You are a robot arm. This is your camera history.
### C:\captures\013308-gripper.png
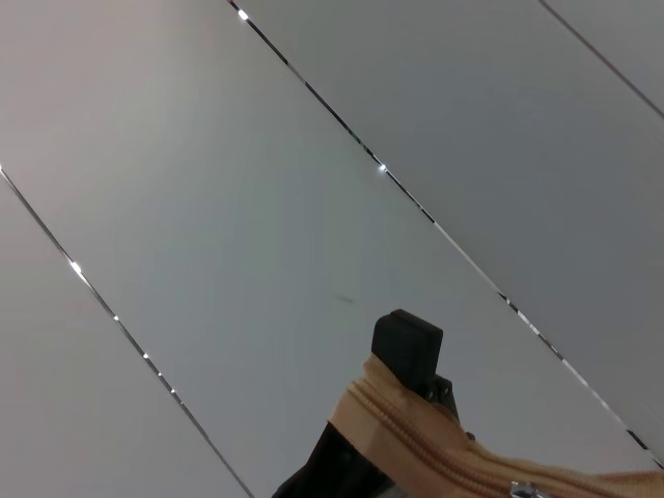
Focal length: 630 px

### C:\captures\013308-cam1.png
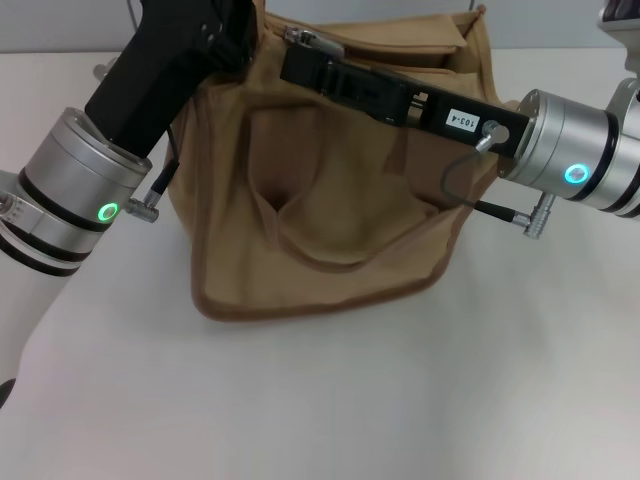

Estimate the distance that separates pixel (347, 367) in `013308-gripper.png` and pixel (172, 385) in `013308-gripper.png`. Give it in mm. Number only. 205
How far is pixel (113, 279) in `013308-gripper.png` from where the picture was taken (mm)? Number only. 769
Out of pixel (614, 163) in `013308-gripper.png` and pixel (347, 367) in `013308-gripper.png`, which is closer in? pixel (614, 163) in `013308-gripper.png`
